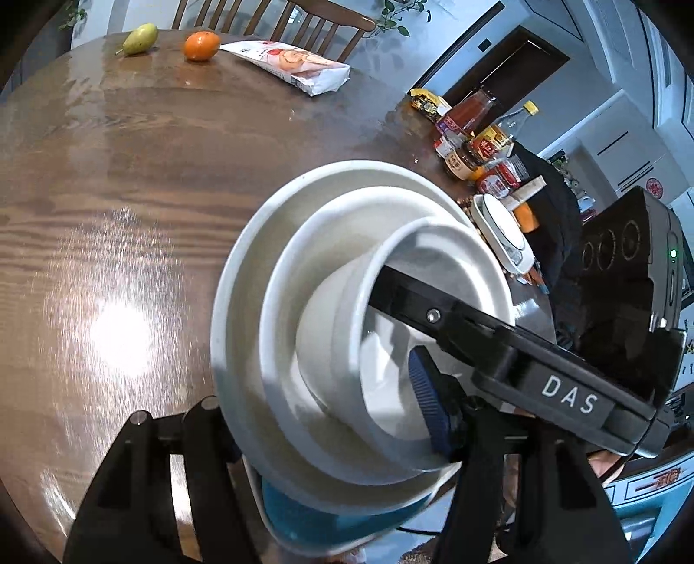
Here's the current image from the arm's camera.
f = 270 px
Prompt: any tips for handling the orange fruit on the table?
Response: Grip it gently around its middle so it doesn't get squashed or roll away.

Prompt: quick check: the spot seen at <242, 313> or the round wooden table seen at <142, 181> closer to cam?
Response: spot seen at <242, 313>

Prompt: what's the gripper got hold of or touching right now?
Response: white nested bowls

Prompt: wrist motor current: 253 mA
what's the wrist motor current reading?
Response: The wrist motor current is 253 mA.

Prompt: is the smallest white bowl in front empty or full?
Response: It looks empty.

